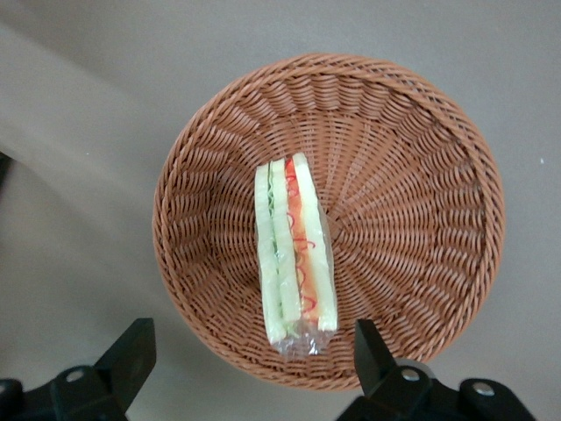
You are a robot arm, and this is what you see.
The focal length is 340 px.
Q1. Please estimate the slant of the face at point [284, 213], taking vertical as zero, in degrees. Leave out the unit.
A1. 48

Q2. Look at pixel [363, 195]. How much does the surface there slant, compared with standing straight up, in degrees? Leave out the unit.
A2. 90

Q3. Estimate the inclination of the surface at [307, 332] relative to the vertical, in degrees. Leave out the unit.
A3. 82

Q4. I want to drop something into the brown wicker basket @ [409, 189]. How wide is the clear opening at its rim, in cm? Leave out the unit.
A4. 27.3

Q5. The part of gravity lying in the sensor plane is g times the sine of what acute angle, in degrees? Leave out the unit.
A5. 13

